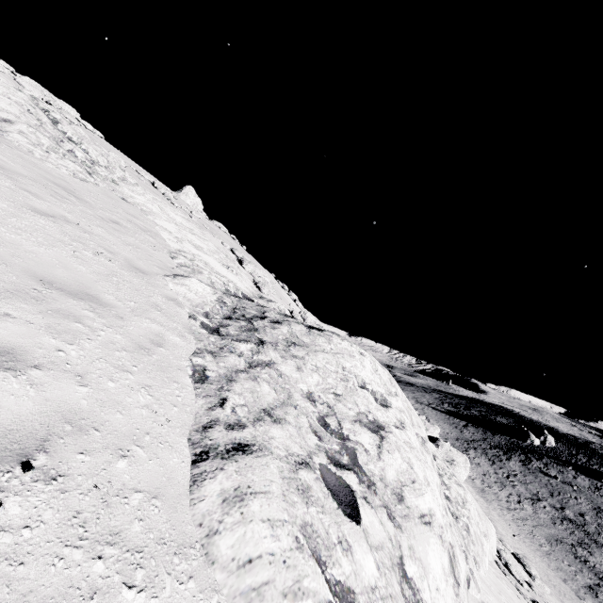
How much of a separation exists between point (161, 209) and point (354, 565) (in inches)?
645

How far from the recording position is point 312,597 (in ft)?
10.3

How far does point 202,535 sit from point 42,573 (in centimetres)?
137

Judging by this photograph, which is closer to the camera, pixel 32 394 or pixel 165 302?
pixel 32 394

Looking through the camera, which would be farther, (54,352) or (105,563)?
(54,352)

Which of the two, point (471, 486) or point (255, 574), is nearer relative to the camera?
point (255, 574)

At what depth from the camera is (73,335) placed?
4.10m

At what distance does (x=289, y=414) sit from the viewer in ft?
19.0

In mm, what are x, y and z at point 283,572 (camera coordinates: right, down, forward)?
(-192, 2837, 3158)

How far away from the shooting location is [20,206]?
6324mm

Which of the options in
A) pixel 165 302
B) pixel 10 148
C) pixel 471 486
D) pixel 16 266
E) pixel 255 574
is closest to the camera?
pixel 255 574

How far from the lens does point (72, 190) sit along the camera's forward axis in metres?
9.36

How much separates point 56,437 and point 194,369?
2561 mm

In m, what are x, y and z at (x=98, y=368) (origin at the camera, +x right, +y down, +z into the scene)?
(-2.66, 0.88, 3.96)

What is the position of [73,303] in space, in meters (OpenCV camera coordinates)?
(-3.54, 0.04, 4.70)

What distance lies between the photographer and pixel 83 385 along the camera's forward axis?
11.8 feet

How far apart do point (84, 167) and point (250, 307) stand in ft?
31.7

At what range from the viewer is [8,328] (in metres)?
3.51

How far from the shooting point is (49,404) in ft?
10.2

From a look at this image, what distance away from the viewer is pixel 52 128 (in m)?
12.8

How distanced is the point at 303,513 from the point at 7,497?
3.04m

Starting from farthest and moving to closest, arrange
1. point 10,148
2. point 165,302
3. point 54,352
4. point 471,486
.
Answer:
1. point 471,486
2. point 10,148
3. point 165,302
4. point 54,352

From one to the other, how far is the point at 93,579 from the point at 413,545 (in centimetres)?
521
